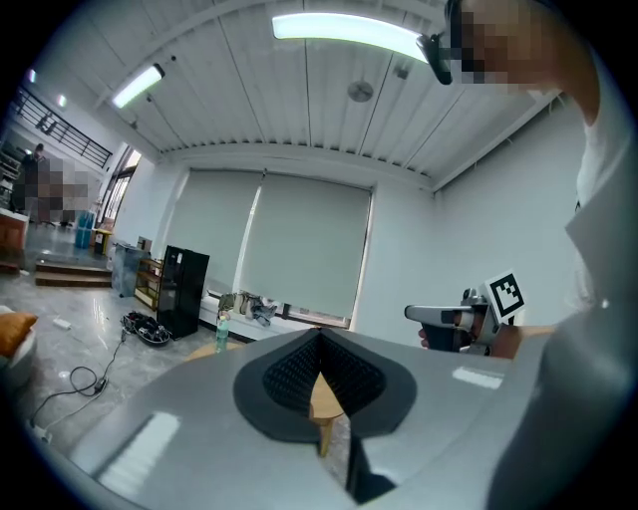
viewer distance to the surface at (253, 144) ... 2.06 m
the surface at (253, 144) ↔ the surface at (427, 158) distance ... 2.69 m
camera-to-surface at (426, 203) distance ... 2.01 m
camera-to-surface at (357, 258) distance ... 2.08 m
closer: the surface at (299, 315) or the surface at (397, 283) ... the surface at (397, 283)
